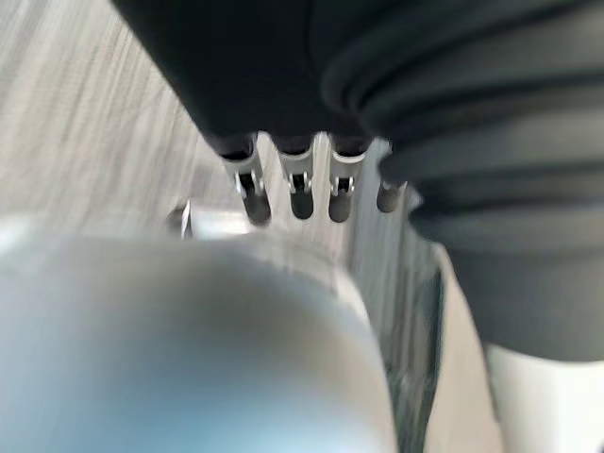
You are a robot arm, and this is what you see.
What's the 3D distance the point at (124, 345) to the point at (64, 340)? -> ~2.4 cm
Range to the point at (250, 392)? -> ~10.7 cm
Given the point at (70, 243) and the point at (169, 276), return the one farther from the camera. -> the point at (70, 243)
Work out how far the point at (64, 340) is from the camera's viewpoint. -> ~11.0 cm
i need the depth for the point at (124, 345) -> ~10.9 cm
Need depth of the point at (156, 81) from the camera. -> ~55.6 cm
